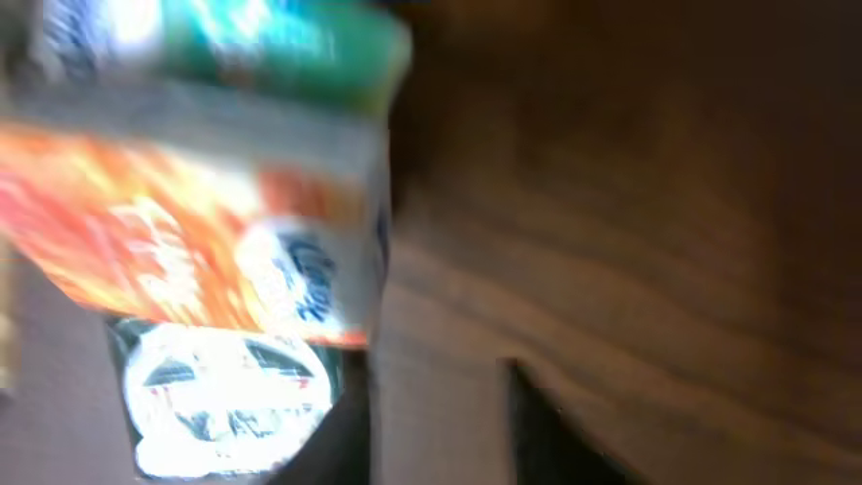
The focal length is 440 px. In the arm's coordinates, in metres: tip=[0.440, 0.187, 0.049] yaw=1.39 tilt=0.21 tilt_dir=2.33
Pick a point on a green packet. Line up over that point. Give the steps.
Green packet: at (315, 51)
Going straight down, the gripper lands at: (406, 302)
Gap right in the image ≈ -0.022 m
Gap up in the image ≈ 0.073 m
Image right, in the arm's axes = (cos(yaw), sin(yaw)) = (cos(1.39), sin(1.39)) = (0.180, 0.984)
Image up, in the arm's axes = (-sin(yaw), cos(yaw)) = (-0.984, 0.180)
Move = gap right × image right + gap up × image up = -0.022 × (0.180, 0.984) + 0.073 × (-0.984, 0.180) = (-0.076, -0.009) m
New position = tip + move = (0.440, 0.187) + (-0.076, -0.009) = (0.364, 0.178) m
Length of the move = √((-0.076)² + (-0.009)²) = 0.077 m
Lined up to begin with (within 0.02 m)? 0.077 ≥ 0.02, so no
